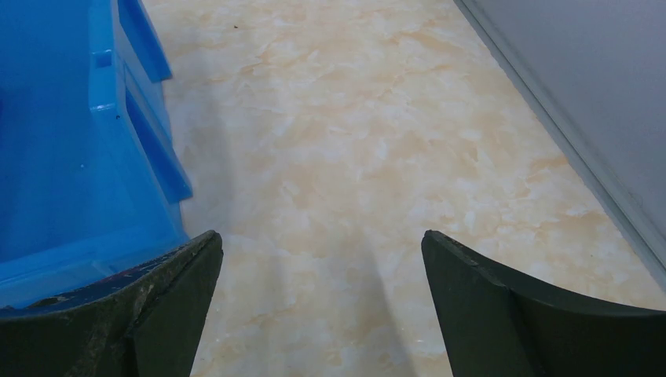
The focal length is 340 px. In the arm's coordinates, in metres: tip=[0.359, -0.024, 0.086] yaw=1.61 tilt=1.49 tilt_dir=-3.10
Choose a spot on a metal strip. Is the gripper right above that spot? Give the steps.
Metal strip: pixel (550, 118)
Going straight down, the gripper lands at: (326, 292)
Gap right in the picture ≈ 0.194 m
Gap up in the picture ≈ 0.152 m
Picture right, in the arm's axes = (cos(yaw), sin(yaw)) = (cos(1.61), sin(1.61)) = (-0.039, 0.999)
Picture up, in the arm's axes = (-sin(yaw), cos(yaw)) = (-0.999, -0.039)
Move = gap right * picture right + gap up * picture up = 0.194 * (-0.039, 0.999) + 0.152 * (-0.999, -0.039) = (-0.159, 0.188) m
Target = tip + move = (0.359, -0.024) + (-0.159, 0.188) = (0.200, 0.164) m
Distance to move = sqrt((-0.159)^2 + 0.188^2) = 0.246 m
Lined up (within 0.02 m)? 0.246 >= 0.02, so no
